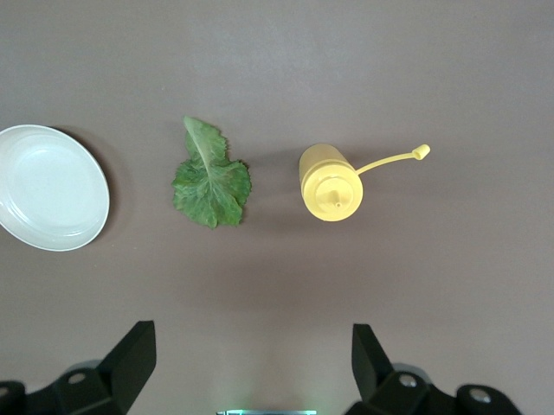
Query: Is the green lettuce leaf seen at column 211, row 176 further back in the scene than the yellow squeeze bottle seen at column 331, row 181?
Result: Yes.
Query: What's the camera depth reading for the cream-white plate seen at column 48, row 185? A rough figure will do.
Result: ~52 centimetres.
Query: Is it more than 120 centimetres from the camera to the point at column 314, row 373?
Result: No.
